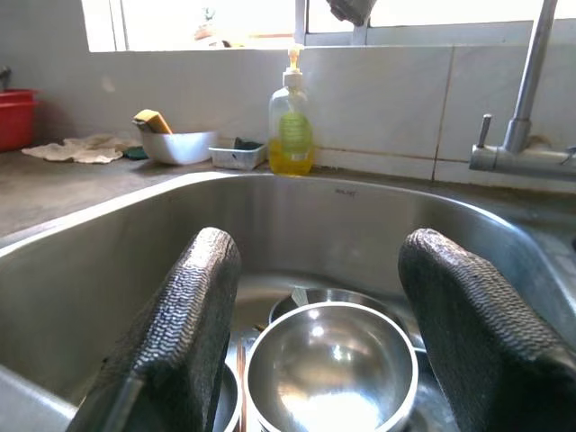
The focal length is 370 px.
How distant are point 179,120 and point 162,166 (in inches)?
5.87

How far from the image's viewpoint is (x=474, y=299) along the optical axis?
67 mm

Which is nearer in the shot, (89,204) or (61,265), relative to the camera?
(61,265)

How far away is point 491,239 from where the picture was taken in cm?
41.2

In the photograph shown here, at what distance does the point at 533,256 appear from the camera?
34.1cm

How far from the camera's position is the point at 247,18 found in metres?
0.820

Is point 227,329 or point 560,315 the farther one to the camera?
point 560,315

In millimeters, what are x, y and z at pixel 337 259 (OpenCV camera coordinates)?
(74, 72, 576)

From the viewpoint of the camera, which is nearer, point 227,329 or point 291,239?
point 227,329

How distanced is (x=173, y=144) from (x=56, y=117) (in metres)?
0.492

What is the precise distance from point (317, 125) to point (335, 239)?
0.191 metres

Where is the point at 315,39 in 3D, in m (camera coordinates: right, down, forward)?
(0.044, -0.311, 0.636)

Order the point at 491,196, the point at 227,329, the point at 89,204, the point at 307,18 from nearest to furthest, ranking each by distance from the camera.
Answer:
the point at 227,329
the point at 89,204
the point at 491,196
the point at 307,18

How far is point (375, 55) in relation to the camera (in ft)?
1.742

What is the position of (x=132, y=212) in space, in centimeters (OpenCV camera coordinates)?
(-19.2, -0.2, 43.7)

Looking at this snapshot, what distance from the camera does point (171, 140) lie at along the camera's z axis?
58.2 centimetres

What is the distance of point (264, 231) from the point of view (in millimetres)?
589

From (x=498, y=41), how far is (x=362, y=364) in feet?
1.580

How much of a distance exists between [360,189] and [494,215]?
0.182 metres

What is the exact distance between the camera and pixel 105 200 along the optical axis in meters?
0.442

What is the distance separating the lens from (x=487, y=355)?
62 millimetres

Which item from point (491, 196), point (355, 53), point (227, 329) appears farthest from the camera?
point (355, 53)

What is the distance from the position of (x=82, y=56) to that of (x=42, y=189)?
18.06 inches
